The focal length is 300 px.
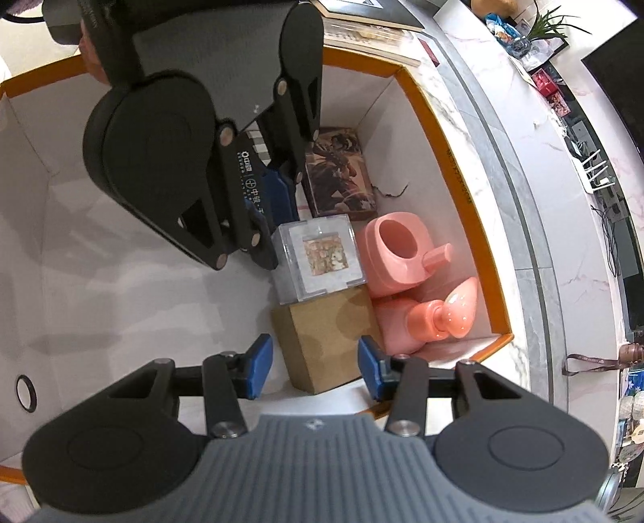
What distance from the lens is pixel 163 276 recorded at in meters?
0.23

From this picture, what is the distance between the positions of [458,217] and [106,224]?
298mm

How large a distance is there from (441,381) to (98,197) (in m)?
0.29

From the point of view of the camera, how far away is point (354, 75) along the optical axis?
0.24m

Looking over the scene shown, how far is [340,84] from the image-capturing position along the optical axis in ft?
0.83

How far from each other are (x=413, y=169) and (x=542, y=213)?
4.594 feet

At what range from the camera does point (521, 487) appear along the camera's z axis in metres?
0.03

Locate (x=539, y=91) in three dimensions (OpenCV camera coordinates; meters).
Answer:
(1.258, -1.019, 1.131)

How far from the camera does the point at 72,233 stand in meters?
0.20

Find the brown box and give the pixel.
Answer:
(326, 342)

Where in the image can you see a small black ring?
(24, 390)

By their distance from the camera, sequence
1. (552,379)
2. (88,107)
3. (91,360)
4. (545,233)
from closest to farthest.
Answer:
1. (91,360)
2. (88,107)
3. (552,379)
4. (545,233)

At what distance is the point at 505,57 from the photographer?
116.9cm

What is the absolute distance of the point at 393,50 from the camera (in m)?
0.40

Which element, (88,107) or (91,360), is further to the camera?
(88,107)

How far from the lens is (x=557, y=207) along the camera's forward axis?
109.4cm

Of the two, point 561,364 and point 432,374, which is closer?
point 432,374

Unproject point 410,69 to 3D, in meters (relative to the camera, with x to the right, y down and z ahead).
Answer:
(0.162, -0.354, 0.428)

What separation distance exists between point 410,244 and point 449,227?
0.115 ft
